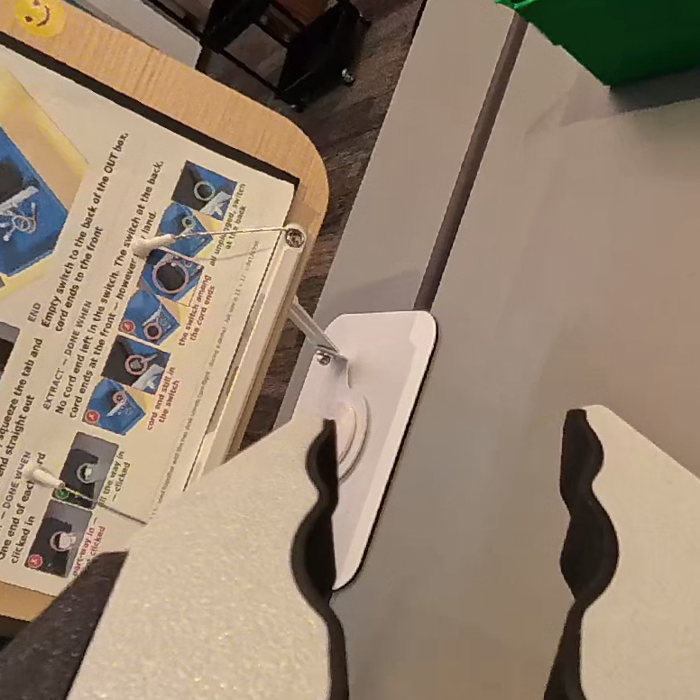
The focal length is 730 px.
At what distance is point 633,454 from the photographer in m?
0.106

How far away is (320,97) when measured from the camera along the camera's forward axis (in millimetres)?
2939

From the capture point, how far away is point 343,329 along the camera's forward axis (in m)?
0.667

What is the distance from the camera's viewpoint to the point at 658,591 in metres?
0.078

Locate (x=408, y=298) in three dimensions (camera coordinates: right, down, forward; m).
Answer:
(0.056, -0.036, 0.613)

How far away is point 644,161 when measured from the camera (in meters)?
0.459

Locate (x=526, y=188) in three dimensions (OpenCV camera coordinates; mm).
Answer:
(136, -113, 545)

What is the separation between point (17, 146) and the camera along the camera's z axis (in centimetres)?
46.6

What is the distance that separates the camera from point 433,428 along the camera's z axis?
1.696ft

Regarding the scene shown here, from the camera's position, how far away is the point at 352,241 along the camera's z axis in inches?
28.71

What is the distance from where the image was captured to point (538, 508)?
1.345 ft
